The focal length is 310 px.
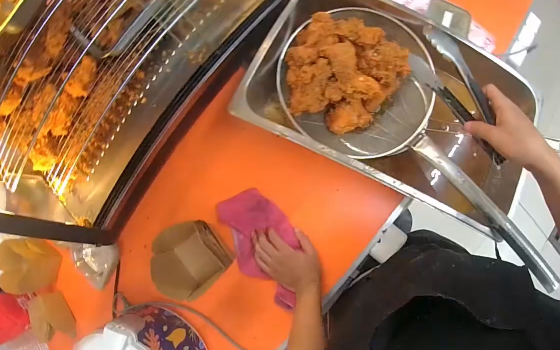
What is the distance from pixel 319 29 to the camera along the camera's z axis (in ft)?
1.652

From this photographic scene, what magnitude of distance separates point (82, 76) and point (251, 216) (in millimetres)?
443

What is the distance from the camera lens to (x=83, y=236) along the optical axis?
59.6 cm

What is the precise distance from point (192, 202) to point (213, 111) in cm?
21.2

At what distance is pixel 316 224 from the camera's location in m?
0.690

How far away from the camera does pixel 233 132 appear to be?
2.231ft

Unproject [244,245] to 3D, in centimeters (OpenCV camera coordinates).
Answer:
(-7.4, 14.3, 61.5)

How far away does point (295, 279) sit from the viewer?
1.833 ft

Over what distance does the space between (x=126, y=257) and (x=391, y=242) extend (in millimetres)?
596

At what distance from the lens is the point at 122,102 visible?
54.8 centimetres

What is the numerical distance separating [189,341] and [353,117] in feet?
1.796

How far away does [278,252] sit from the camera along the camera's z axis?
0.565 metres

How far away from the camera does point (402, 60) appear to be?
526mm

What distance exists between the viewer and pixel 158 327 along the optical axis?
516 mm

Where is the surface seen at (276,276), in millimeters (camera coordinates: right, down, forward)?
(-8, 197, 578)

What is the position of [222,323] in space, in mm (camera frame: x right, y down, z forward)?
(-130, 322, 613)
